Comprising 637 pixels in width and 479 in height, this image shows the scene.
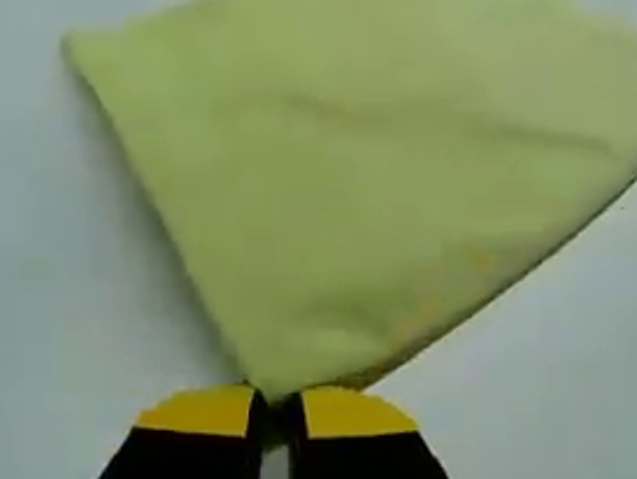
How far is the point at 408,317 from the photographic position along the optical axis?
0.455ft

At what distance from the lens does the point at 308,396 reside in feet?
0.354

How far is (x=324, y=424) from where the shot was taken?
9.7 centimetres

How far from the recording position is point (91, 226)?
0.154m

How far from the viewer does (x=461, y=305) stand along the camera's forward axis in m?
0.144

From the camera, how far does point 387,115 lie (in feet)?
0.627

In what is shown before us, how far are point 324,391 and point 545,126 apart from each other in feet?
0.517

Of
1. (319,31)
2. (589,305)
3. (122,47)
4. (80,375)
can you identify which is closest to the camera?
(80,375)

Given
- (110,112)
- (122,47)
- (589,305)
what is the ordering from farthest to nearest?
(122,47) > (110,112) > (589,305)

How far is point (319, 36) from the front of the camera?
23.0cm

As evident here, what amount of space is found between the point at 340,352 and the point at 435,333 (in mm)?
30

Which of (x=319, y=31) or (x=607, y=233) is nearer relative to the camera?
(x=607, y=233)

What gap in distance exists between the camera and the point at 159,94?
0.188 metres

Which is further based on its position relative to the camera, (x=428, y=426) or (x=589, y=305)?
(x=589, y=305)

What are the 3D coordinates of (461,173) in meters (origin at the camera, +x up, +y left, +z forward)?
(0.023, -0.053, 0.174)

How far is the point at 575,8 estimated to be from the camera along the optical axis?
0.999 feet

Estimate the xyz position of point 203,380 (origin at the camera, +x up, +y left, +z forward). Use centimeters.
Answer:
(-3.9, 3.0, 12.8)

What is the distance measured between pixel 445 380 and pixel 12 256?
14.1cm

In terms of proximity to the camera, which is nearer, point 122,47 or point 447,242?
point 447,242

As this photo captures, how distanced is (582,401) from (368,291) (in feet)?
0.256

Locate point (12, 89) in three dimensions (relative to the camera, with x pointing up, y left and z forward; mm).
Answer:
(68, 145, 195)

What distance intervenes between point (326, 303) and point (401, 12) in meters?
0.194

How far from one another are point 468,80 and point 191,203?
5.57 inches
